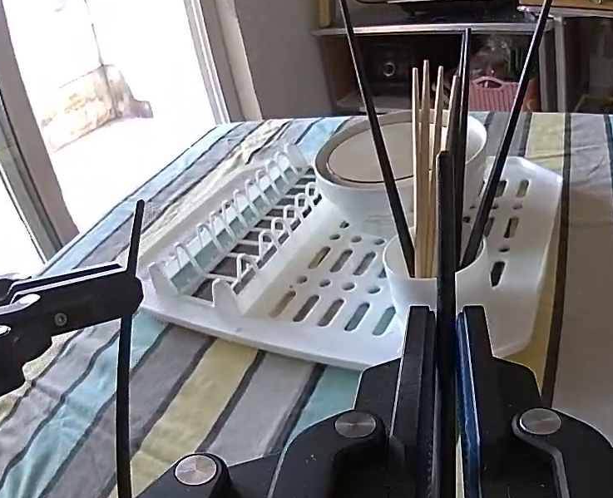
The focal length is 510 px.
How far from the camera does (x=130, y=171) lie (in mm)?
2807

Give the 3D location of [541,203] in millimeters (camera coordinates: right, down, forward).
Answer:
(207, -39, 419)

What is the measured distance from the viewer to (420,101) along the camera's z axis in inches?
13.41

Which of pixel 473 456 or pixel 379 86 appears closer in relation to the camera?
pixel 473 456

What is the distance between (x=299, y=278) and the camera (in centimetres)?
43.8

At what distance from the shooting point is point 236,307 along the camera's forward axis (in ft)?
1.331

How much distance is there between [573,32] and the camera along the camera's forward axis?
1114 mm

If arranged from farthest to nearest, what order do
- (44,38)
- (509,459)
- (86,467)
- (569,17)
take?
(44,38) > (569,17) > (86,467) > (509,459)

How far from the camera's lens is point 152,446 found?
33.0cm

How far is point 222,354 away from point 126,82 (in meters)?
3.379

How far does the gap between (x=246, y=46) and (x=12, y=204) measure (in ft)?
2.435

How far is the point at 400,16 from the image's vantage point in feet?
4.455

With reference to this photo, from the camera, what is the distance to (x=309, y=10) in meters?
1.426

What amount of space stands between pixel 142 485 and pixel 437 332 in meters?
0.279

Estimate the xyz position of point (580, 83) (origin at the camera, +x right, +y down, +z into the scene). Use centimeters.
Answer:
(75.9, -46.7, 124.1)

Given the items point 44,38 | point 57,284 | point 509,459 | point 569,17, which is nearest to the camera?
point 509,459

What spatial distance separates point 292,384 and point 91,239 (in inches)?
15.24

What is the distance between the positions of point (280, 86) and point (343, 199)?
3.703 ft

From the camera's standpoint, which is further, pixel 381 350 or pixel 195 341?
pixel 195 341

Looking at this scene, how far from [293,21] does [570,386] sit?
53.45 inches

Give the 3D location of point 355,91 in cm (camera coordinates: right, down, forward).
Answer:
(14.9, -50.9, 161.1)

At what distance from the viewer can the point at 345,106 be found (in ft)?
5.251

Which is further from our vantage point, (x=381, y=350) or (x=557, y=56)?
(x=557, y=56)
